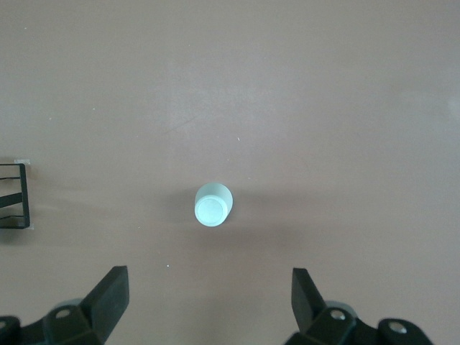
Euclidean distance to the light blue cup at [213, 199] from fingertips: 12.3 in.
